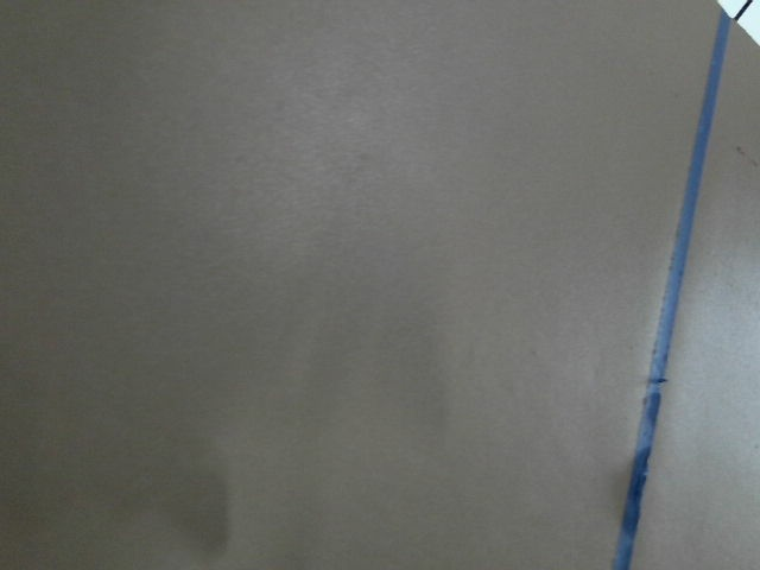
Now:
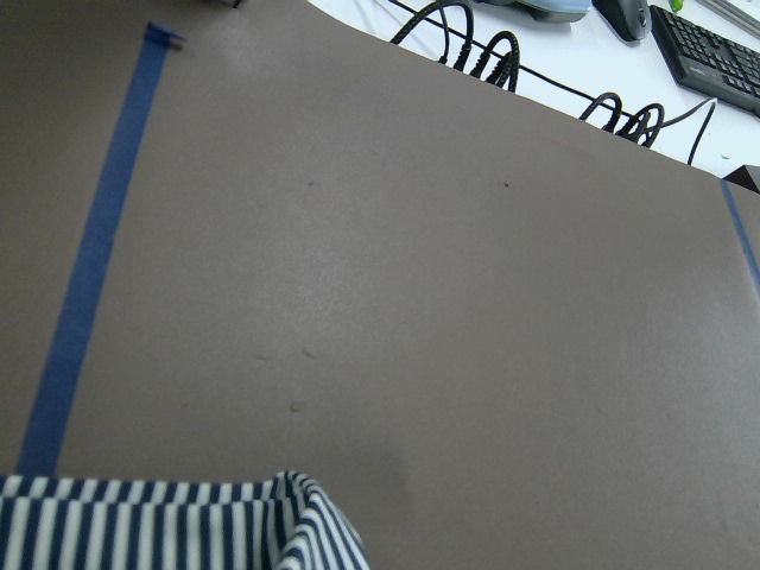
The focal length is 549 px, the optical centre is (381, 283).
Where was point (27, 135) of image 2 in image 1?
out of view
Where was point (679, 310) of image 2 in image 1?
[590, 120]
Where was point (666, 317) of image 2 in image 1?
[566, 118]
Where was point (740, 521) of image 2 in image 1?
[533, 360]
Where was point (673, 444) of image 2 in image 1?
[488, 246]
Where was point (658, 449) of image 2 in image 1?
[461, 241]
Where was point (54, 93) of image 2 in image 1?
out of view
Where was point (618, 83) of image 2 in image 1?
out of view
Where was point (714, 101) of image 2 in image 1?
out of view
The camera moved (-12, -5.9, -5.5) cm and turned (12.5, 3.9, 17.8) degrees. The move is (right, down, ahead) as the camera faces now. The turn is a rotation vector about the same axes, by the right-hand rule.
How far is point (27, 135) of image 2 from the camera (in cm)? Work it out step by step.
Match in image 1: out of view, so can't triangulate
Depth ≈ 19.8 cm
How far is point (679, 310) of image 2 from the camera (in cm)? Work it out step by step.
Match in image 1: (590, 120)
Lens distortion: small
With the camera's turn undone = (590, 120) rotated by (-12.5, -3.9, -17.8) degrees = (502, 198)
Shift in x = 502 − 679 = -177 px
Pixels from centre = 502 − 381 = 121 px
Depth = (focal length × move right − pixels from centre × move ahead) / shift = (549 × (-12) − 121 × (-5.5)) / (-177) = (-6588 − (-665.5)) / (-177) = -5922.5 / (-177) = 33.5 cm
